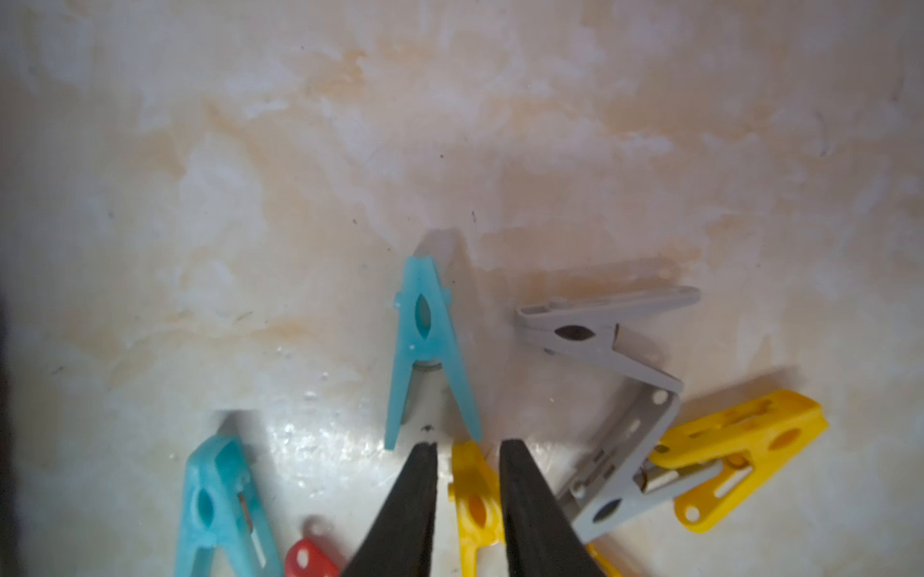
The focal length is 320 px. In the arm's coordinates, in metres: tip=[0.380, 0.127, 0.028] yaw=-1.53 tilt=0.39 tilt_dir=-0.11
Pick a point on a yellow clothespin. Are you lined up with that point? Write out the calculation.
Yellow clothespin: pixel (472, 494)
Where the gripper would land: (475, 447)
Error right in the image ≈ 0.000 m
Error up in the image ≈ -0.010 m
Image right, in the arm's axes = (cos(yaw), sin(yaw)) = (cos(-1.53), sin(-1.53)) = (0.041, -0.999)
Image up, in the arm's axes = (-sin(yaw), cos(yaw)) = (0.999, 0.041)
Move = error right × image right + error up × image up = 0.000 × (0.041, -0.999) + (-0.010) × (0.999, 0.041) = (-0.010, 0.000) m
Goal = tip + move = (0.380, 0.127) + (-0.010, 0.000) = (0.370, 0.127) m
Length of the move = √((-0.010)² + 0.000²) = 0.010 m
Lined up (within 0.02 m)? 0.010 < 0.02, so yes
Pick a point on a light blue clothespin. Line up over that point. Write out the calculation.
Light blue clothespin: pixel (429, 350)
Where the gripper would land: (475, 447)
Error right in the image ≈ -0.015 m
Error up in the image ≈ 0.033 m
Image right, in the arm's axes = (cos(yaw), sin(yaw)) = (cos(-1.53), sin(-1.53)) = (0.041, -0.999)
Image up, in the arm's axes = (-sin(yaw), cos(yaw)) = (0.999, 0.041)
Move = error right × image right + error up × image up = -0.015 × (0.041, -0.999) + 0.033 × (0.999, 0.041) = (0.032, 0.016) m
Goal = tip + move = (0.380, 0.127) + (0.032, 0.016) = (0.412, 0.143) m
Length of the move = √(0.032² + 0.016²) = 0.036 m
Lined up before the move (within 0.02 m)? 0.036 ≥ 0.02, so no
